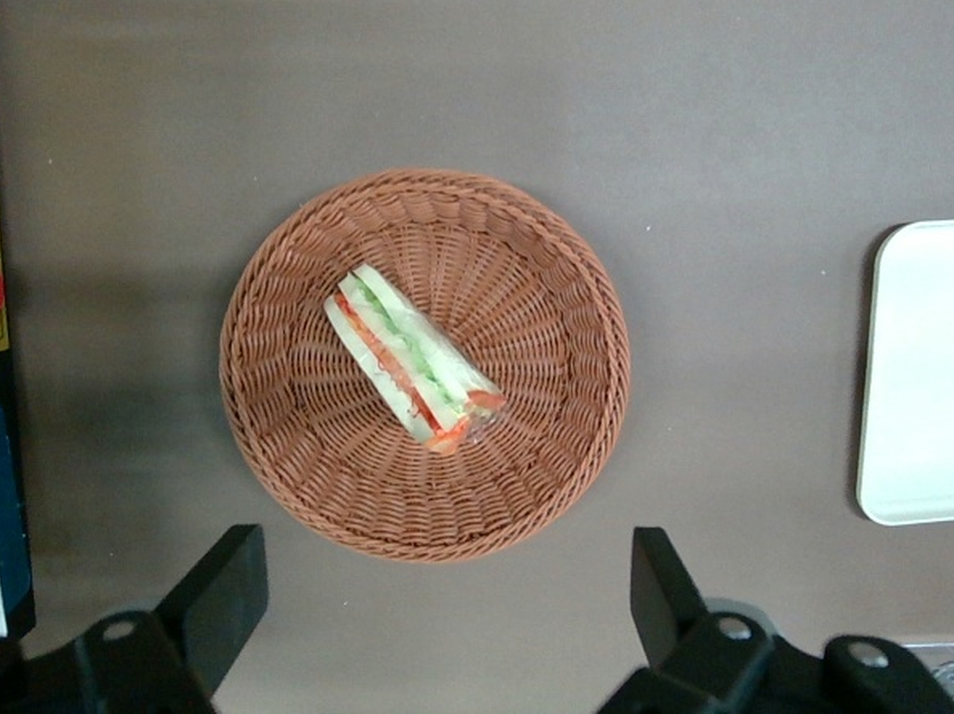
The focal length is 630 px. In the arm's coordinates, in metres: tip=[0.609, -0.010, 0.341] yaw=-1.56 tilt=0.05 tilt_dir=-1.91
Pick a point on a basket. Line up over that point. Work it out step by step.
Basket: pixel (501, 272)
Going straight down, the gripper lands at: (460, 326)
Error right in the picture ~ 0.031 m
Error up in the picture ~ 0.042 m
Picture right, in the arm's axes = (cos(yaw), sin(yaw)) = (cos(-1.56), sin(-1.56)) = (0.011, -1.000)
Picture up, in the arm's axes = (-sin(yaw), cos(yaw)) = (1.000, 0.011)
Move = error right * picture right + error up * picture up = 0.031 * (0.011, -1.000) + 0.042 * (1.000, 0.011) = (0.042, -0.031) m
Goal = tip + move = (0.609, -0.010) + (0.042, -0.031) = (0.651, -0.041) m
Distance to move = sqrt(0.042**2 + (-0.031)**2) = 0.052 m
Lined up already (within 0.02 m)? 0.052 >= 0.02, so no
